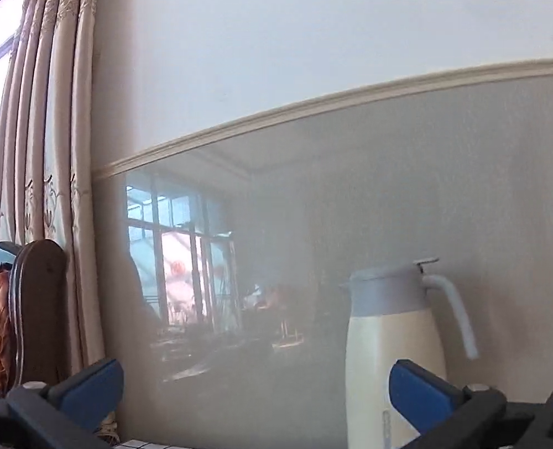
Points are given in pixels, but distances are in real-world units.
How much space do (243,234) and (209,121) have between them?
23.8cm

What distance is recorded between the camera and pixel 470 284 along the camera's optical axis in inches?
21.63

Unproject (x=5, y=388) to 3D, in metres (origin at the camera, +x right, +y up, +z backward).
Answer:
(-0.491, -0.287, -0.588)

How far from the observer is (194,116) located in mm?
788

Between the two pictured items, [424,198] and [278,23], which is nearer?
[424,198]

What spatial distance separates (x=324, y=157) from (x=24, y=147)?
0.70 m

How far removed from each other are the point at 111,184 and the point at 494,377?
0.79 m

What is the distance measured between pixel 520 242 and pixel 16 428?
0.62 metres

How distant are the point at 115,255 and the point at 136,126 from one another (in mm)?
283

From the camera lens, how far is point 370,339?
463 millimetres

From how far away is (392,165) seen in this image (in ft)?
2.04

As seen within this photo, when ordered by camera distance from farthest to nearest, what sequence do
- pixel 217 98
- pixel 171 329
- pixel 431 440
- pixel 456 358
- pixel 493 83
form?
pixel 217 98, pixel 171 329, pixel 493 83, pixel 456 358, pixel 431 440

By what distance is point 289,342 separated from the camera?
634 mm

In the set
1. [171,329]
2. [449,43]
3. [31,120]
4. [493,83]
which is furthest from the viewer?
[31,120]

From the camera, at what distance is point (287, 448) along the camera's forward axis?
1.969 ft

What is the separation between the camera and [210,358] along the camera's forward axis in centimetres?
68.0

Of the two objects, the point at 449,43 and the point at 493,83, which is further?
the point at 449,43

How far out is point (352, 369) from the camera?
1.552 ft

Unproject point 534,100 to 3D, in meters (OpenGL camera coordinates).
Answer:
(0.415, 0.209, -0.552)

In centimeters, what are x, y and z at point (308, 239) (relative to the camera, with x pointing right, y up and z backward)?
(5.1, -2.4, -65.2)

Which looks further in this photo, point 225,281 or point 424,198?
point 225,281

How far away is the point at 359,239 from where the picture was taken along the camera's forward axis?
62.2 cm

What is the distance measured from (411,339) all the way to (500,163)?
314 millimetres
